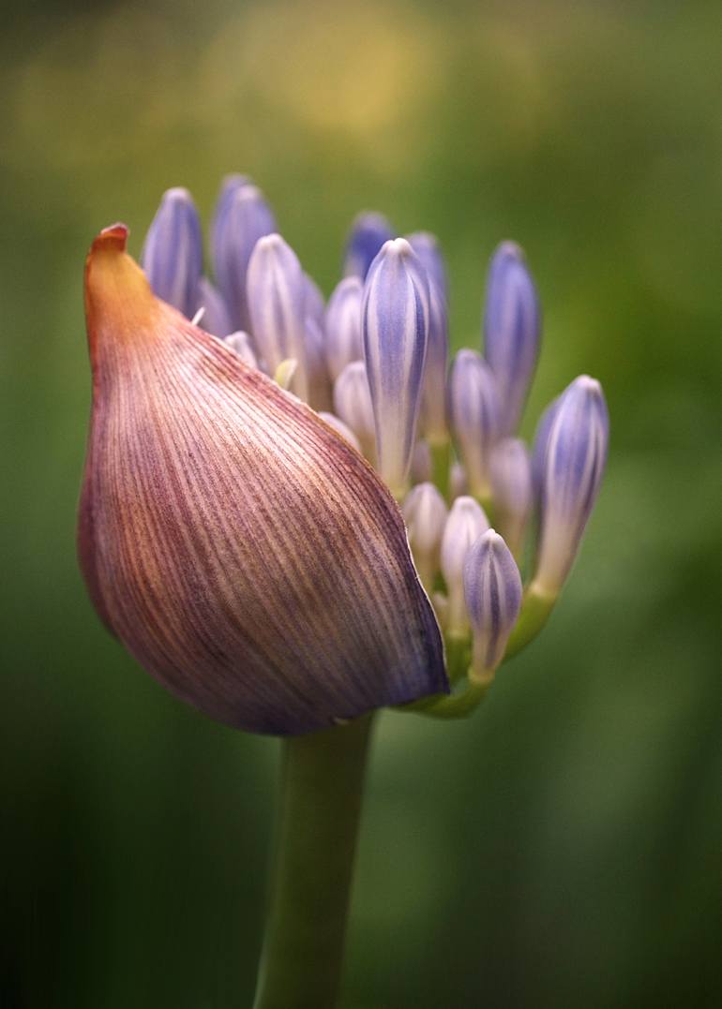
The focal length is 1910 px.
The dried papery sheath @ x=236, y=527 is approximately 0.03 meters in width.
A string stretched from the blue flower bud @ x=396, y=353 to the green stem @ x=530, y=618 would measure 0.03 meters.
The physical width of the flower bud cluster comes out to 0.05 meters.
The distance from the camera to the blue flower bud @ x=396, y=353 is 0.18 meters.
